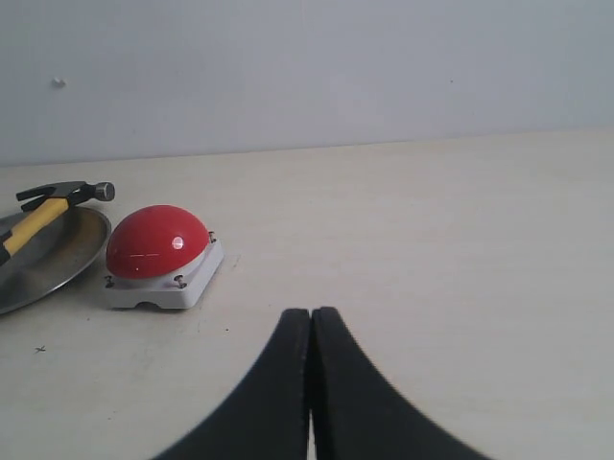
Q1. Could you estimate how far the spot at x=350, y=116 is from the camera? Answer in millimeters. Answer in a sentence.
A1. From the viewpoint of this photo, the spot at x=350, y=116 is 678 mm away.

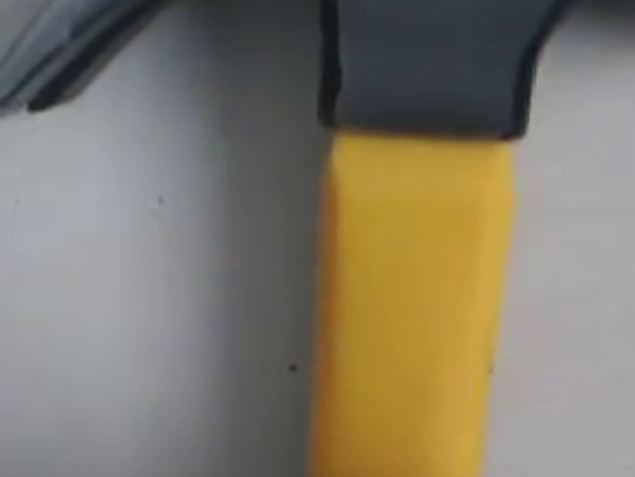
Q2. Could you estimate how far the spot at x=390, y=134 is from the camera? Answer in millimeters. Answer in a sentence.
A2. From the viewpoint of this photo, the spot at x=390, y=134 is 139 mm away.

